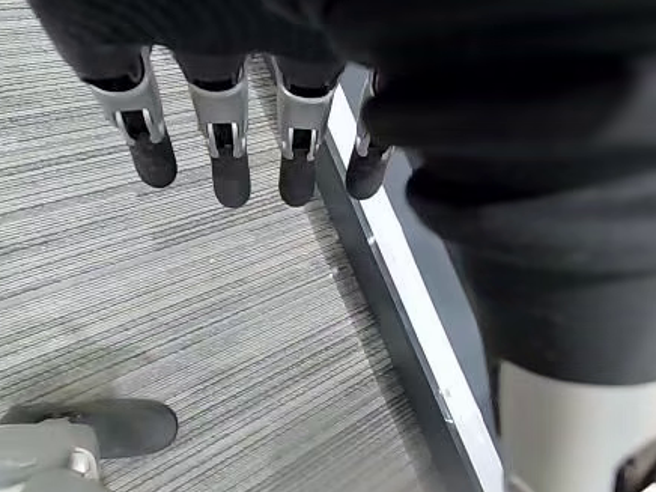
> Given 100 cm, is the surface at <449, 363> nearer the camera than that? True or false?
true
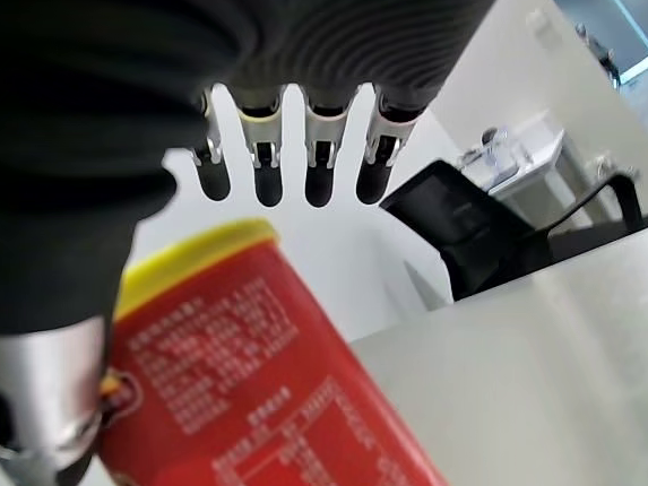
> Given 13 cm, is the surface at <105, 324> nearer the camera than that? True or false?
true
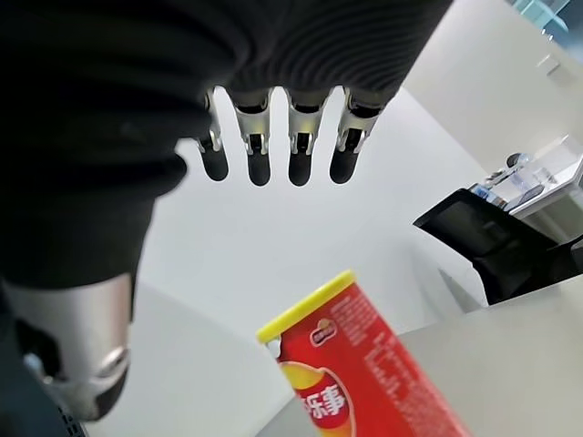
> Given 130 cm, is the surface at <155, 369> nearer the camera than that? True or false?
true
